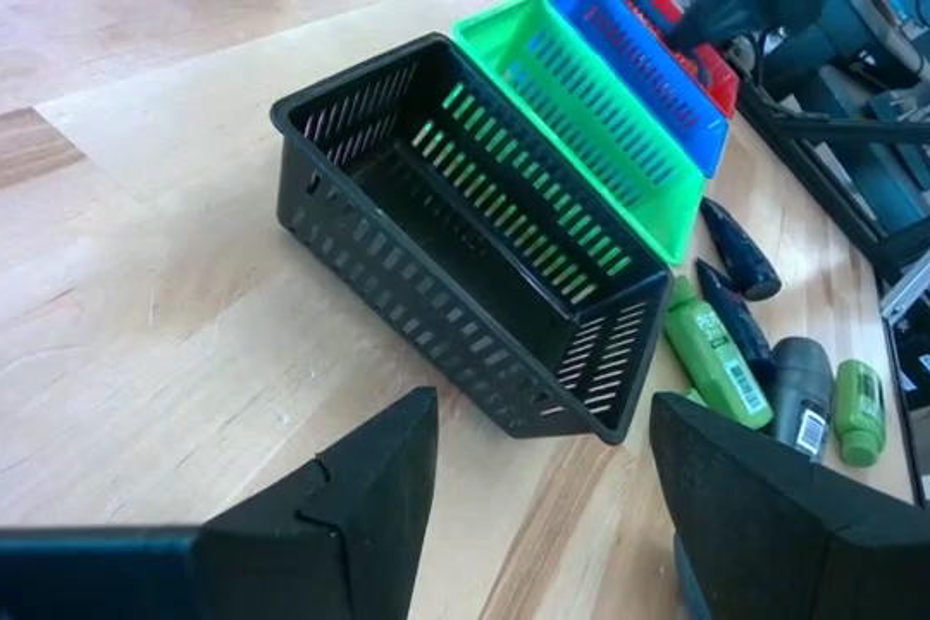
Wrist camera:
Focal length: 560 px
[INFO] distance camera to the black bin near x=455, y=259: 11 inches
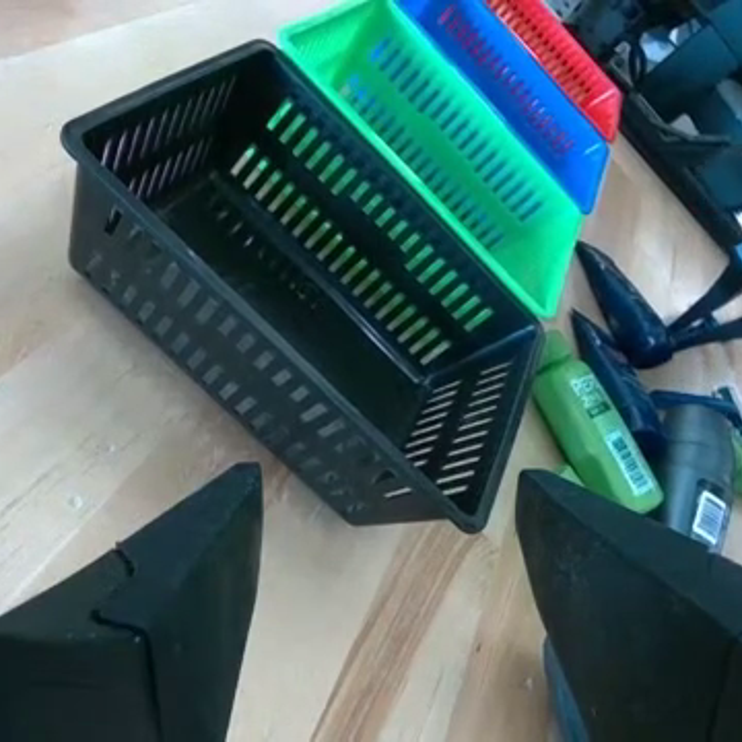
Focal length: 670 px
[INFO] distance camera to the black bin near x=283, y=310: 11 inches
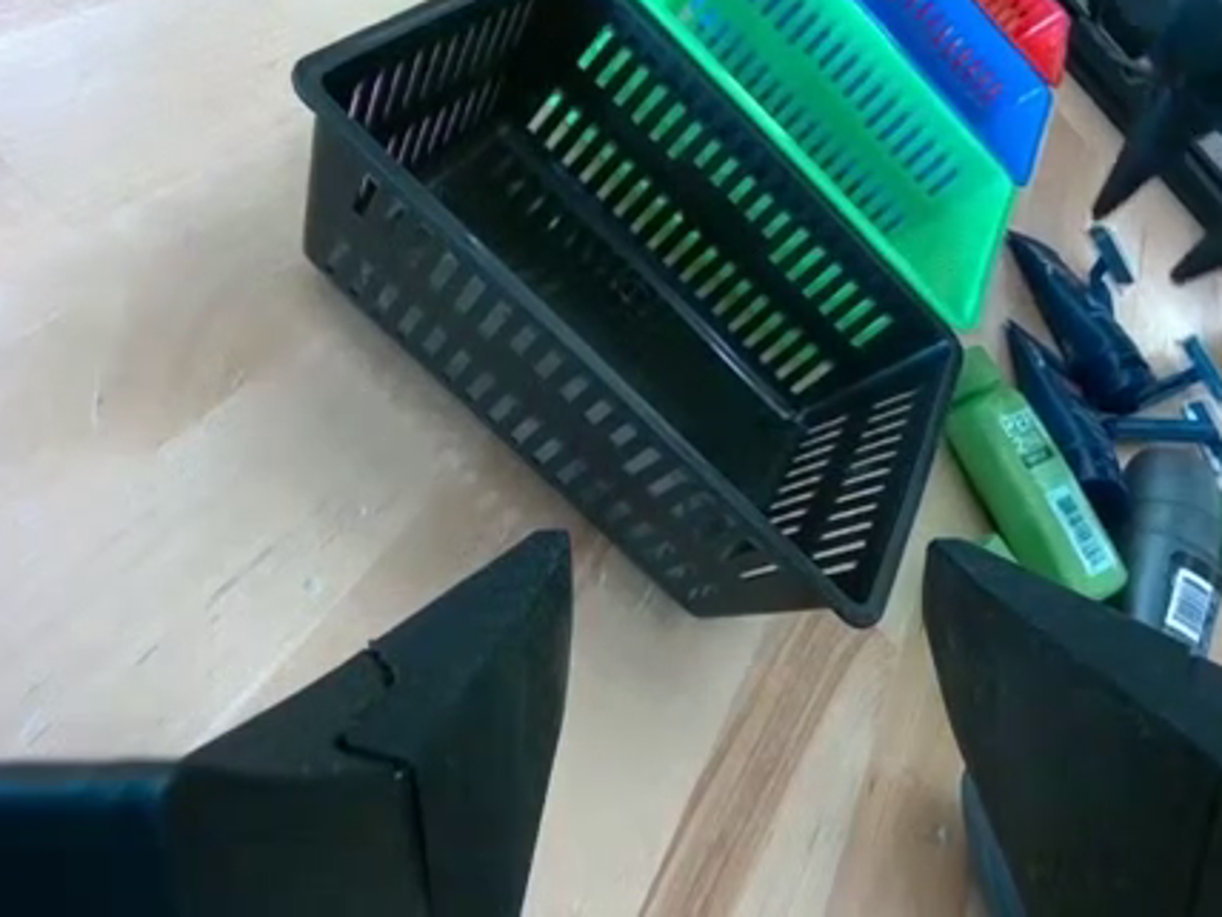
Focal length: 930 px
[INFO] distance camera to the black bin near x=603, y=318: 11 inches
